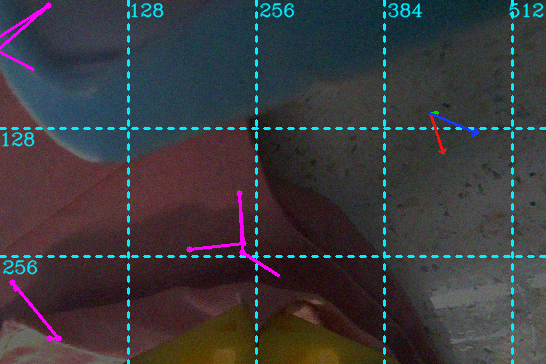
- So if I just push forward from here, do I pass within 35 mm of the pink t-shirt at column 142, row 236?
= nope
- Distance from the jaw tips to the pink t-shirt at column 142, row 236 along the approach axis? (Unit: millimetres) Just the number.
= 80
